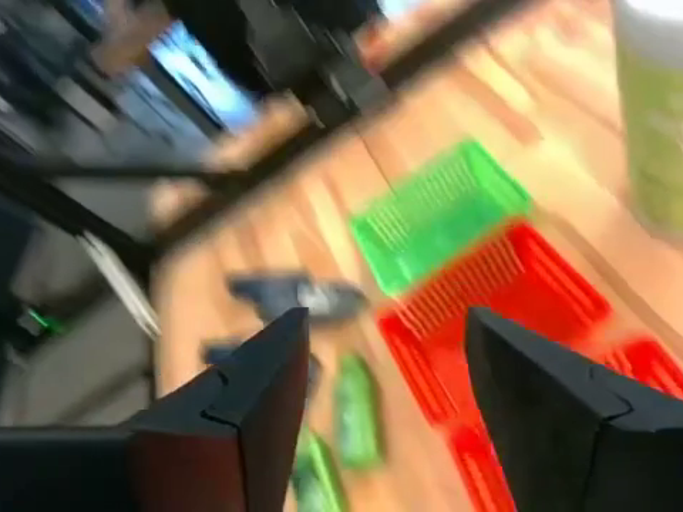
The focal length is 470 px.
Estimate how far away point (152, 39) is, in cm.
143.7
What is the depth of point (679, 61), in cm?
23.8
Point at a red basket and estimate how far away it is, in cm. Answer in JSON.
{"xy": [636, 360], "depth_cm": 30.6}
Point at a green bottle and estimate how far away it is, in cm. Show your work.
Pixel: (359, 440)
Edge pixels: (350, 353), (361, 467)
Span in pixels = √((361 - 350)² + (467 - 353)²) = 115 px
Physical span ≈ 10.0 cm
Distance from the camera = focal length × physical span / span in pixels = 470 × 10.0 / 115 = 40.9 cm
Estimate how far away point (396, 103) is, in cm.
63.4
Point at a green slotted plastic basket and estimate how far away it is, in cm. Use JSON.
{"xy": [419, 225], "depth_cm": 50.4}
